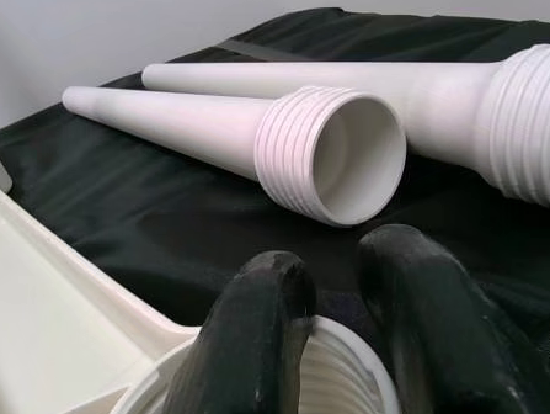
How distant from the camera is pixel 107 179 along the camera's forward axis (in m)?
0.32

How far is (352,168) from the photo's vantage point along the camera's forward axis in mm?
199

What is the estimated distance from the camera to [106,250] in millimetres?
235

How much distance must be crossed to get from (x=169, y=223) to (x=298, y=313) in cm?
16.9

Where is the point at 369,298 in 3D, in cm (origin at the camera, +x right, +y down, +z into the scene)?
(1.8, 1.7, 9.4)

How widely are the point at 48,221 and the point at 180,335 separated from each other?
192 millimetres

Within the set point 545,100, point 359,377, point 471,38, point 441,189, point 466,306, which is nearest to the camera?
point 466,306

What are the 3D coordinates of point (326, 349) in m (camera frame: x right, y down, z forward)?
(0.010, 0.027, 0.093)

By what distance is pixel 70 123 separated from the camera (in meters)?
0.48

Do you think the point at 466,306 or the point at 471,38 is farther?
the point at 471,38

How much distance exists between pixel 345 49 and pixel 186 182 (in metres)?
0.22

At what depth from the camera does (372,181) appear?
0.20 meters

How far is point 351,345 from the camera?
87mm

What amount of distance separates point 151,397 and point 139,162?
0.835 feet

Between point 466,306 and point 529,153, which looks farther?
point 529,153

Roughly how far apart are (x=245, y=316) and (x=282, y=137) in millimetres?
122

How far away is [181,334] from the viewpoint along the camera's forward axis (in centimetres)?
12.9

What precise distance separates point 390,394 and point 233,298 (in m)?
0.03

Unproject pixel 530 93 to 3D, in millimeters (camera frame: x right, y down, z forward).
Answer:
(77, -34, 148)

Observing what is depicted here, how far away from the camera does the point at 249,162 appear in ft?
0.69

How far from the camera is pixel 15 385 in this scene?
202 millimetres

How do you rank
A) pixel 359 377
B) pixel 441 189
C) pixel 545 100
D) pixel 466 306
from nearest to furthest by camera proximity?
pixel 466 306 < pixel 359 377 < pixel 545 100 < pixel 441 189

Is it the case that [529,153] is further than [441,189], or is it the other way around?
[441,189]
